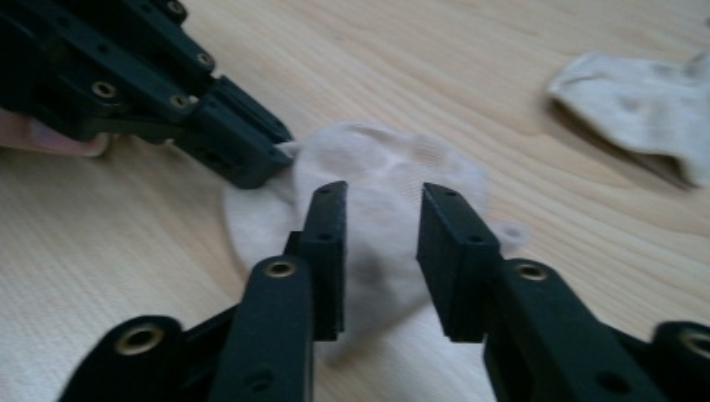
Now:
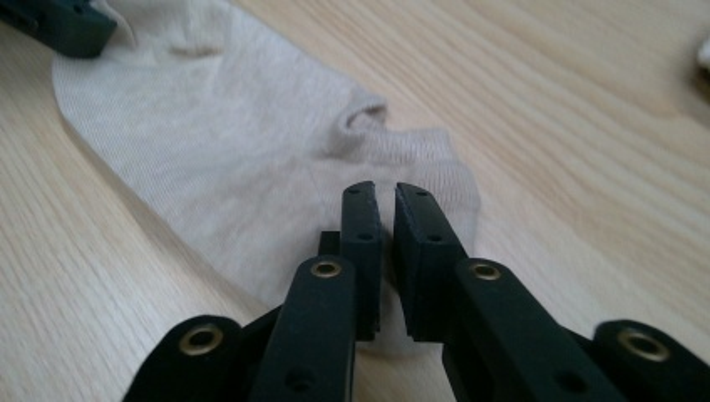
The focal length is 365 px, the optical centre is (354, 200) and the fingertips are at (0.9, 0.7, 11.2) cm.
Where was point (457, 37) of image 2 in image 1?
[374, 83]
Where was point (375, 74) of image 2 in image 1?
[310, 113]
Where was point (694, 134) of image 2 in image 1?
[552, 147]
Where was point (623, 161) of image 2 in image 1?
[502, 168]
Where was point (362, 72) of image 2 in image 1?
[298, 112]
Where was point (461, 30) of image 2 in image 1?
[377, 78]
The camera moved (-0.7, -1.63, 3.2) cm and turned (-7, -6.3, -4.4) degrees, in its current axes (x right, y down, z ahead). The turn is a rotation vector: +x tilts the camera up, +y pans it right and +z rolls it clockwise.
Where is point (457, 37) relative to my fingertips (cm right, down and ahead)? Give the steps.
In image 1: (374, 83)
Lens distortion: small
With the camera's turn undone = (374, 83) rotated by (7, 6.3, 4.4) degrees = (428, 33)
Disparity in x = 428 - 457 = -29 px
Pixels from centre = 428 - 354 = 74 px
Depth = (focal length · move right - pixels from centre · move ahead) / disparity = (365 · (-0.7) - 74 · 3.2) / (-29) = (-255.5 - 236.8) / (-29) = -492.3 / (-29) = 17.0 cm
Right of the camera = (x - centre x) · depth / focal length = (457 - 354) · 17.0 / 365 = 4.8 cm
Down from the camera = (y - centre y) · depth / focal length = (37 - 200) · 17.0 / 365 = -7.6 cm
From the fingertips = (right, down, depth) - fingertips = (4.8, -7.6, 17.0) - (0.9, 0.7, 11.2) = (3.9, -8.3, 5.8) cm
Between the fingers? no
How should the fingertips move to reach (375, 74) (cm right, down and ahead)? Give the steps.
In image 1: (310, 113)
Lens distortion: small
With the camera's turn undone = (310, 113) rotated by (7, 6.3, 4.4) degrees = (358, 63)
Disparity in x = 358 - 375 = -17 px
Pixels from centre = 358 - 354 = 4 px
Depth = (focal length · move right - pixels from centre · move ahead) / disparity = (365 · (-0.7) - 4 · 3.2) / (-17) = (-255.5 - 12.8) / (-17) = -268.3 / (-17) = 15.8 cm
Right of the camera = (x - centre x) · depth / focal length = (375 - 354) · 15.8 / 365 = 0.9 cm
Down from the camera = (y - centre y) · depth / focal length = (74 - 200) · 15.8 / 365 = -5.5 cm
From the fingertips = (right, down, depth) - fingertips = (0.9, -5.5, 15.8) - (0.9, 0.7, 11.2) = (0.0, -6.2, 4.6) cm
Between the fingers? no
